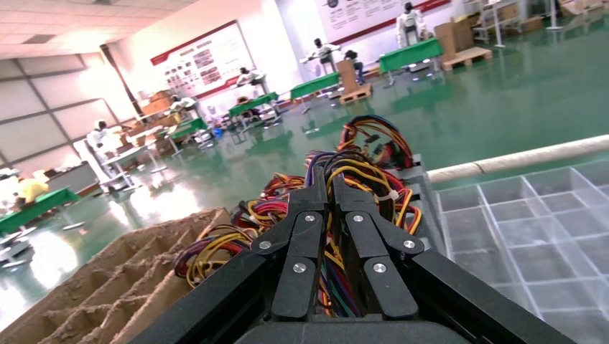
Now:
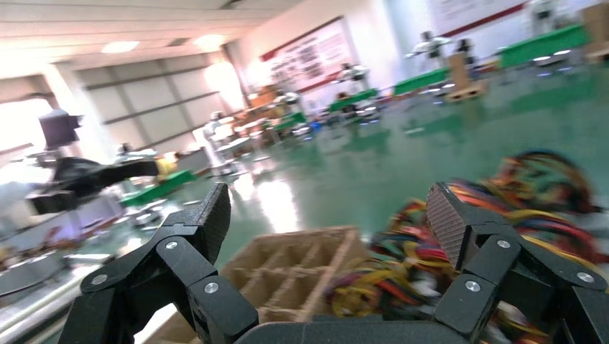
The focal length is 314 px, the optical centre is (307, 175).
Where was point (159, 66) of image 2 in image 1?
[16, 67]
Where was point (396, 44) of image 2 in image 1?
[291, 49]
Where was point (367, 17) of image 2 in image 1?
[262, 22]
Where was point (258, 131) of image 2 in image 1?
[151, 140]
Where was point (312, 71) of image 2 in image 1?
[209, 75]
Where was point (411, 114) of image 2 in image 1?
[309, 116]
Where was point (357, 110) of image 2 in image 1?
[258, 114]
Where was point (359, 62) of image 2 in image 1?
[256, 67]
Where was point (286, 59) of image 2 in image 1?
[181, 63]
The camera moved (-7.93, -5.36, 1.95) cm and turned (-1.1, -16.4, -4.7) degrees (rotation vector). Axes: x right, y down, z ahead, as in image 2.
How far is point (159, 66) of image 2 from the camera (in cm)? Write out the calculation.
In image 1: (16, 67)
Lens distortion: small
With the camera's turn undone = (16, 67) rotated by (1.1, 16.4, 4.7) degrees = (157, 64)
Parallax in x = 157 - 159 = -2 px, too small to triangulate
Estimated depth ≈ 799.8 cm
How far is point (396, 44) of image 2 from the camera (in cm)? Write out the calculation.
In image 1: (291, 49)
Lens distortion: small
With the camera's turn undone = (291, 49) rotated by (1.1, 16.4, 4.7) degrees = (394, 41)
Parallax in y = 41 - 44 = -3 px, too small to triangulate
Estimated depth ≈ 728.8 cm
